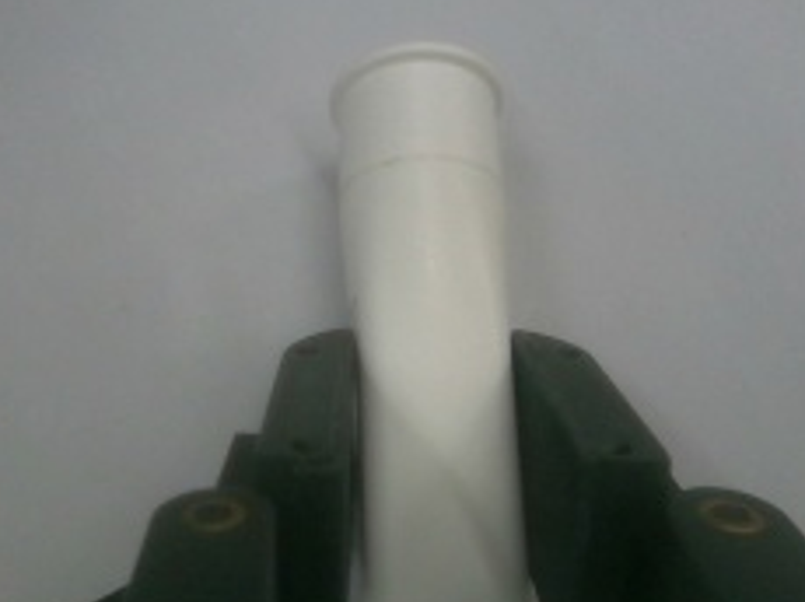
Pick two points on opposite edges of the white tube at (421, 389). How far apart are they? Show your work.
True size ≈ 1.6 cm
Edges: (363, 394), (510, 384)
Size in the image = sqrt((510 - 363)^2 + (394 - 384)^2) = 147 px
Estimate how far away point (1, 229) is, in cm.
12.6
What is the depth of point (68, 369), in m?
0.12
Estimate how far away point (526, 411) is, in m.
0.08
